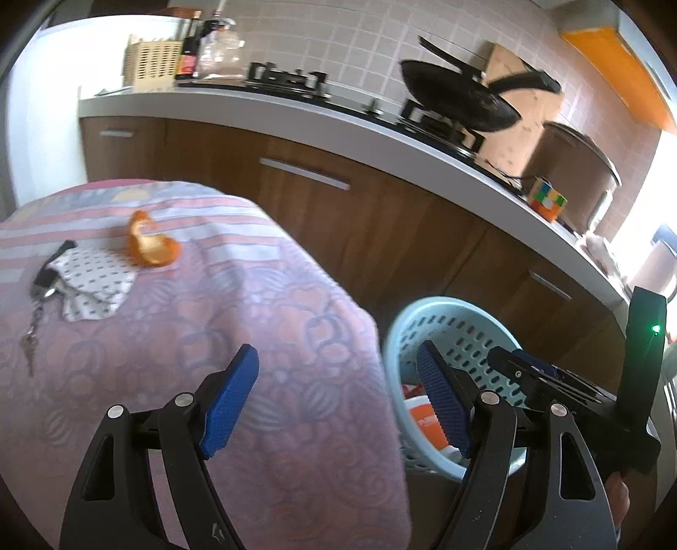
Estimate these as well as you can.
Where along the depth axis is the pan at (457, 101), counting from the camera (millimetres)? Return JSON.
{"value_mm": 377}

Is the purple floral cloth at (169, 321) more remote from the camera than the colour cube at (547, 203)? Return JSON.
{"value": false}

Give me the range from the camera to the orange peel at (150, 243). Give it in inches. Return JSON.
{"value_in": 6.4}

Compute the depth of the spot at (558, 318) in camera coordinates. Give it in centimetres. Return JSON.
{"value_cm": 41.7}

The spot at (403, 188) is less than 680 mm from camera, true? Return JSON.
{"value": true}

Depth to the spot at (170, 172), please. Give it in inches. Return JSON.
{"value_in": 15.9}

